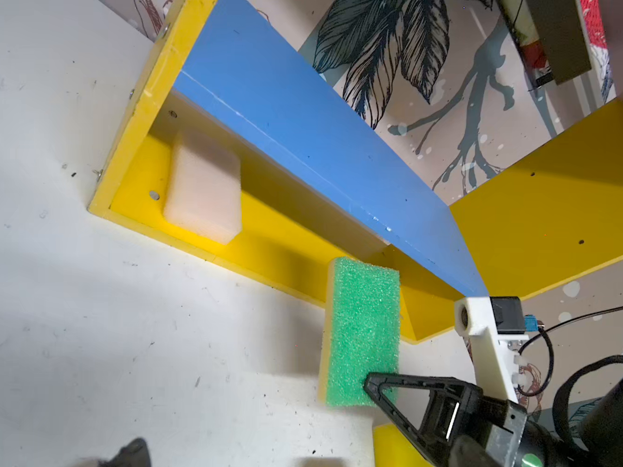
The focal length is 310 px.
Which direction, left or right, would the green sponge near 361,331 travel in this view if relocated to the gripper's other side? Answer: Left.
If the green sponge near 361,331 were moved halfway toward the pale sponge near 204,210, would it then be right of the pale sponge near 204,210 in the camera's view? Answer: Yes.
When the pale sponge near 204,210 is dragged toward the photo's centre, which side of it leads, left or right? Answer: Right.
